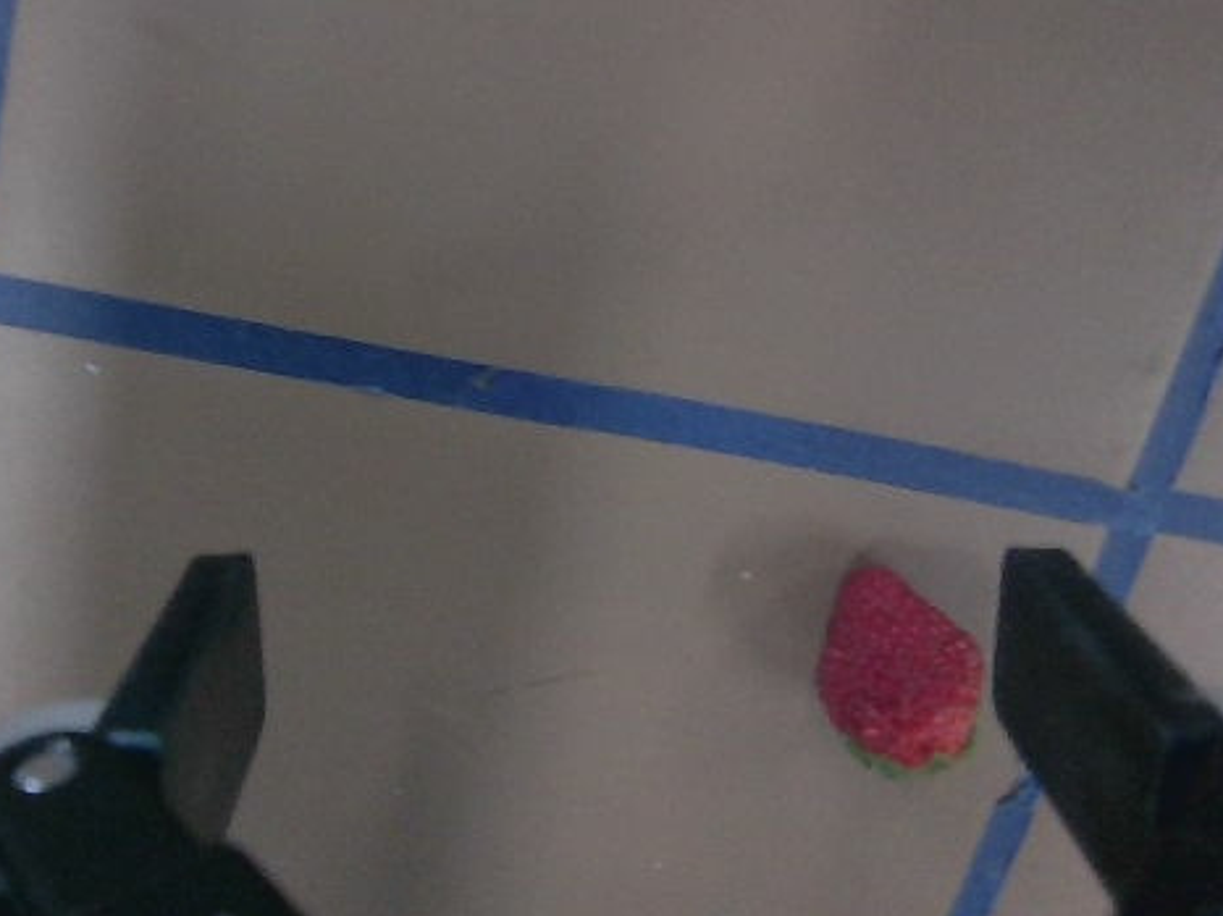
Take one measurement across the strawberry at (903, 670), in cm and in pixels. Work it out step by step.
True span ≈ 3.3 cm
Edges: (879, 767), (921, 599)
Span in the image = √((921 - 879)² + (767 - 599)²) = 173 px
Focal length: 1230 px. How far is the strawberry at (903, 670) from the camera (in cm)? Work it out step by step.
Depth = focal length · true span / span in the image = 1230 · 3.3 / 173 = 23.5 cm
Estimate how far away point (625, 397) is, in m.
0.237
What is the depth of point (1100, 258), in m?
0.235
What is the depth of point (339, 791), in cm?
25.9
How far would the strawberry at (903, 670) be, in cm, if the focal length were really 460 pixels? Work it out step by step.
Depth = focal length · true span / span in the image = 460 · 3.3 / 173 = 8.8 cm
